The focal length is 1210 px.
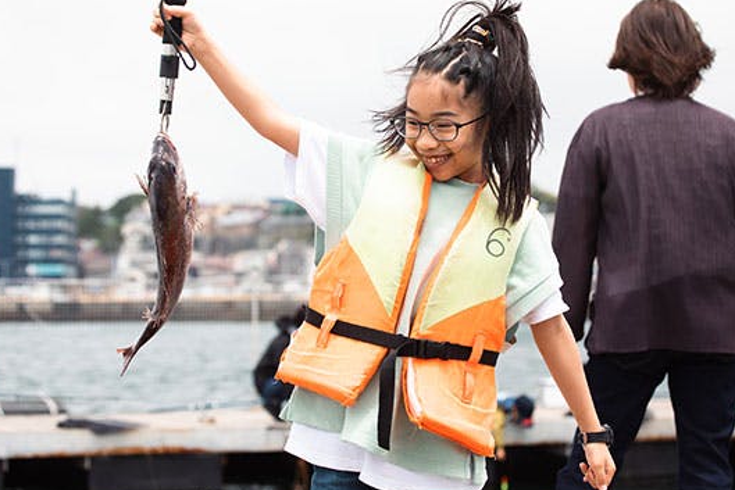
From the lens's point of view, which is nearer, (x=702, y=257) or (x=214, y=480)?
(x=702, y=257)

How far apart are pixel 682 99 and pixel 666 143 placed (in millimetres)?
194

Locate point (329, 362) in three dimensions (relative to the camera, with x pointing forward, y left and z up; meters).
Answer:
(2.71, 0.08, -0.26)

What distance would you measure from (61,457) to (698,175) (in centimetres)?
569

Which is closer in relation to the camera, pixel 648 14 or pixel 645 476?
pixel 648 14

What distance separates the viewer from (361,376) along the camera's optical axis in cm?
267

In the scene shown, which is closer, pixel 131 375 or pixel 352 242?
pixel 352 242

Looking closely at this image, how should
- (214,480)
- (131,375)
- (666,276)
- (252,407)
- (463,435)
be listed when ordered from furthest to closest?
(131,375), (252,407), (214,480), (666,276), (463,435)

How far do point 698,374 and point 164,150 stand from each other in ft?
6.68

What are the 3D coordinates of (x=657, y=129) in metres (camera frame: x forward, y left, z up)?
(3.86, -0.93, 0.37)

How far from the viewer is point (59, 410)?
30.7 feet

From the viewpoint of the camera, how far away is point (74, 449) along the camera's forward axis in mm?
8035

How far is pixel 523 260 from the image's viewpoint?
287cm

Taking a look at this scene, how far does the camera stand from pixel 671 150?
383cm

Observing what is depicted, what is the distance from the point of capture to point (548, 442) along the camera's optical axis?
28.8 ft

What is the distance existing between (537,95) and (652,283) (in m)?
1.17

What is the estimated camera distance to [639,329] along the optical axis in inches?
149

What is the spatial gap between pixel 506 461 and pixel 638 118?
5.41 metres

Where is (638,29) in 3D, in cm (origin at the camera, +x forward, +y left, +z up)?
(392, -88, 70)

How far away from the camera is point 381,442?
266cm

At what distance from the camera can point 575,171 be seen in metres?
3.89

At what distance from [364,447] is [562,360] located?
0.56 meters

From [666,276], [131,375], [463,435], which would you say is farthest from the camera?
[131,375]
